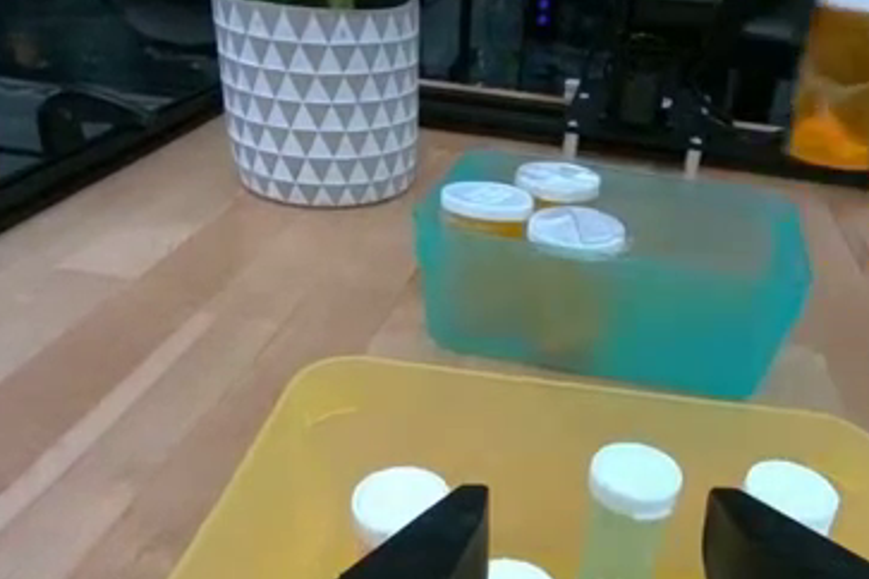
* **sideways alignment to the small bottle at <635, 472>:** right 2.1 centimeters
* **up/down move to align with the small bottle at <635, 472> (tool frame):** down 4.4 centimeters
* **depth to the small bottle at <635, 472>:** 22.8 centimeters
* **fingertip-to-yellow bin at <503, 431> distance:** 15.6 centimeters
